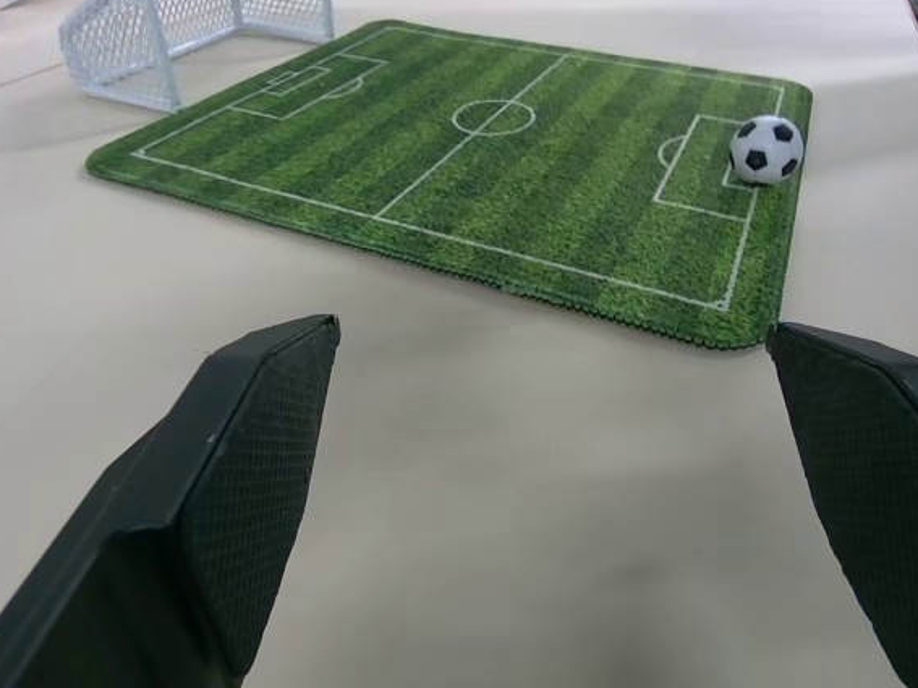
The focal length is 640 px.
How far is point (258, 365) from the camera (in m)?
0.074
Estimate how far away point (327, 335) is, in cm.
9.8
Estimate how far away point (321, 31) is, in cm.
32.7
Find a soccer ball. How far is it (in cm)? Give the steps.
Position in the image: (766, 151)
Edges: (729, 150), (803, 150)
Apparent size = 803 − 729 = 74 px
Physical size ≈ 2.3 cm
Depth = focal length × physical size ÷ apparent size = 640 × 2.3 ÷ 74 = 19.9 cm
